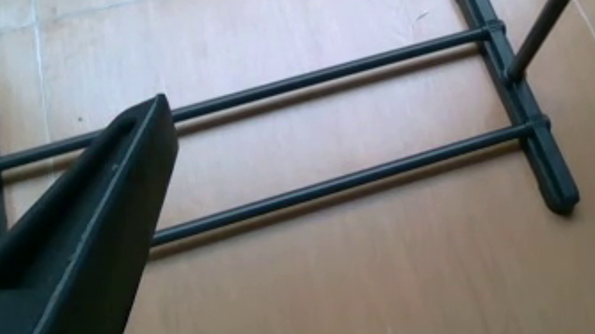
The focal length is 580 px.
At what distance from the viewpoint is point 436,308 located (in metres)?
0.74

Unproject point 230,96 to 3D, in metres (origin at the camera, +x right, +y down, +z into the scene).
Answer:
(-0.095, -0.101, 0.837)

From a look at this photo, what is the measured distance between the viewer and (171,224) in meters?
0.81

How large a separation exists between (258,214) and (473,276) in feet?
0.97

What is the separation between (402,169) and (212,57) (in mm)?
336

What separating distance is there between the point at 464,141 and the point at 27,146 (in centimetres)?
61.7

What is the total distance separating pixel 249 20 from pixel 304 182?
28.0cm

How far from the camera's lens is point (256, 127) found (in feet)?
2.77

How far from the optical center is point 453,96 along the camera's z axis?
834mm

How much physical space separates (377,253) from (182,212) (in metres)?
0.27

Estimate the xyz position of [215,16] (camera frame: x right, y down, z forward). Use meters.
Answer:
(-0.127, -0.236, 0.913)

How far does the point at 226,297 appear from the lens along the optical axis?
2.520ft

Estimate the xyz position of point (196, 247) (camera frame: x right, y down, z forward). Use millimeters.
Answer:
(-133, 107, 793)

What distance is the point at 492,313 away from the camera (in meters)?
0.73

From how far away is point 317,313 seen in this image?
29.61 inches

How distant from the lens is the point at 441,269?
757mm

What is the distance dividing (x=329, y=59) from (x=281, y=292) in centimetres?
34.8

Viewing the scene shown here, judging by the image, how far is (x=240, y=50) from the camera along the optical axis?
89.0 centimetres
